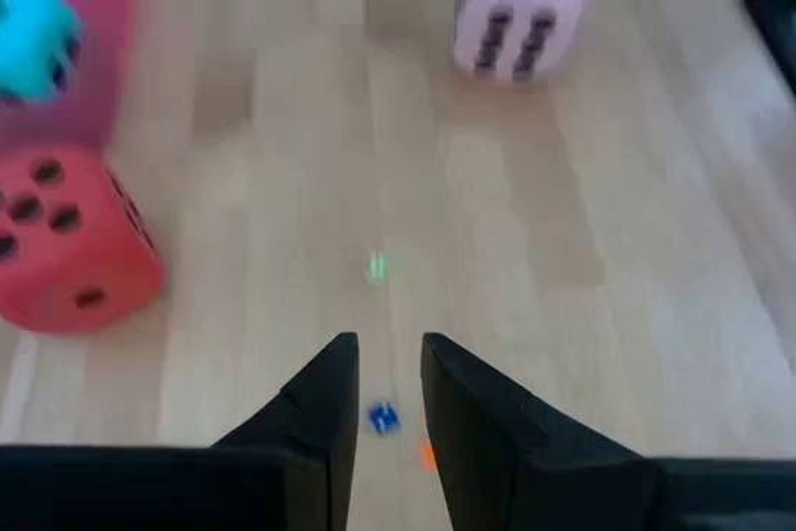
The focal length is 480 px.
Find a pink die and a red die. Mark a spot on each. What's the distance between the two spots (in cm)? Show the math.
Pink die: pixel (515, 34), depth ≈ 32.9 cm
Red die: pixel (59, 258), depth ≈ 23.8 cm
Offset across the image ≈ 30.6 cm
Depth offset = 32.9 - 23.8 = 9.1 cm
Straight-line distance = √(offset across the image² + depth offset²) = √(30.6² + 9.1²) = 31.9 cm
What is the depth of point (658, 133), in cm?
36.3
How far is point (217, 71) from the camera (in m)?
0.40
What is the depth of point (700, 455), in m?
0.28
